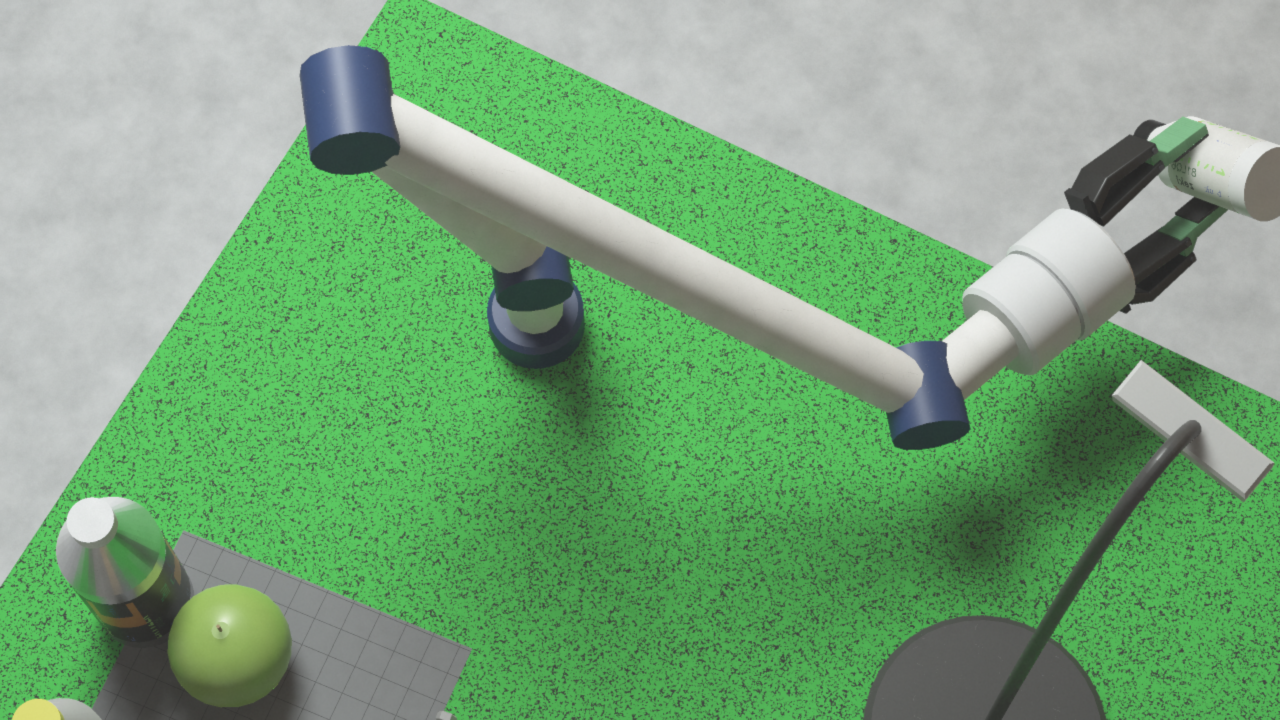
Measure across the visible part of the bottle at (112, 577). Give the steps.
Actual span ≈ 6.6 cm
Opposite edges: (83, 600), (165, 539)
Apparent span = √((165 - 83)² + (600 - 539)²) = 102 px
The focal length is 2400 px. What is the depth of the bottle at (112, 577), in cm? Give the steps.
Distance = focal length × actual span / apparent span = 2400 × 6.6 / 102 = 155.3 cm
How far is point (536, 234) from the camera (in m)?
1.481
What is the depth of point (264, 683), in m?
1.621
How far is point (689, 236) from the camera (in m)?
1.802
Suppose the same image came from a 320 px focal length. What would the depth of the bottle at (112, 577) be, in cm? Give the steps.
Distance = focal length × actual span / apparent span = 320 × 6.6 / 102 = 20.7 cm
